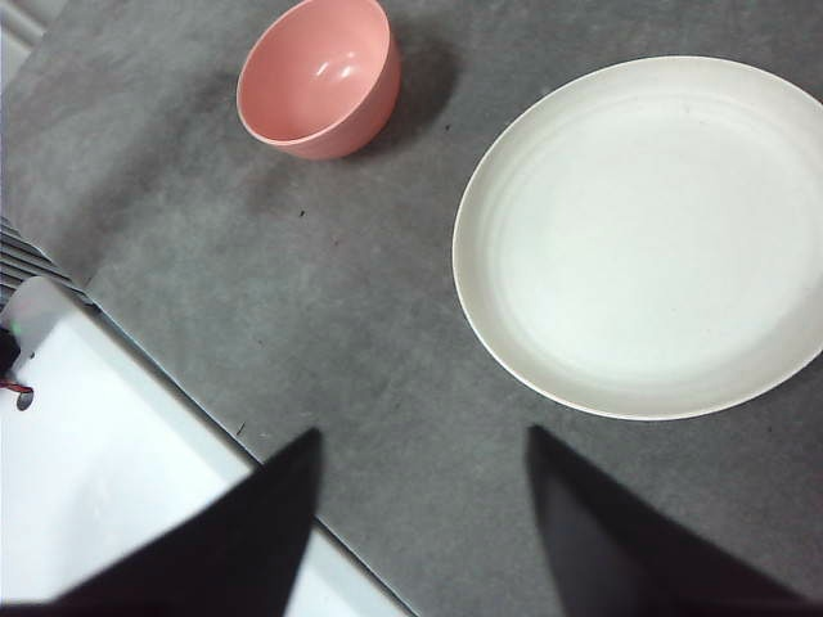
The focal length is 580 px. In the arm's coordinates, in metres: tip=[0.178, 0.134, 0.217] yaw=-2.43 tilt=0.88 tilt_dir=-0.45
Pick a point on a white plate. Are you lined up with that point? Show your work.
White plate: at (638, 228)
Where the gripper would land if lowered vertically: (592, 514)
Gap right in the image ≈ 0.041 m
Gap up in the image ≈ 0.149 m
Image right, in the arm's axes = (cos(yaw), sin(yaw)) = (cos(-2.43), sin(-2.43)) = (-0.757, -0.653)
Image up, in the arm's axes = (-sin(yaw), cos(yaw)) = (0.653, -0.757)
Move = gap right × image right + gap up × image up = 0.041 × (-0.757, -0.653) + 0.149 × (0.653, -0.757) = (0.066, -0.140) m
New position = tip + move = (0.178, 0.134) + (0.066, -0.140) = (0.244, -0.006) m
Length of the move = √(0.066² + (-0.140)²) = 0.155 m
Lined up (within 0.02 m)? 0.155 ≥ 0.02, so no
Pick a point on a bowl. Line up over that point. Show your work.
Bowl: at (318, 84)
Where the gripper would land if lowered vertically: (592, 514)
Gap right in the image ≈ -0.170 m
Gap up in the image ≈ 0.317 m
Image right, in the arm's axes = (cos(yaw), sin(yaw)) = (cos(-2.43), sin(-2.43)) = (-0.757, -0.653)
Image up, in the arm's axes = (-sin(yaw), cos(yaw)) = (0.653, -0.757)
Move = gap right × image right + gap up × image up = -0.170 × (-0.757, -0.653) + 0.317 × (0.653, -0.757) = (0.336, -0.129) m
New position = tip + move = (0.178, 0.134) + (0.336, -0.129) = (0.514, 0.005) m
Length of the move = √(0.336² + (-0.129)²) = 0.360 m
Already lined up (within 0.02 m)? 0.360 ≥ 0.02, so no
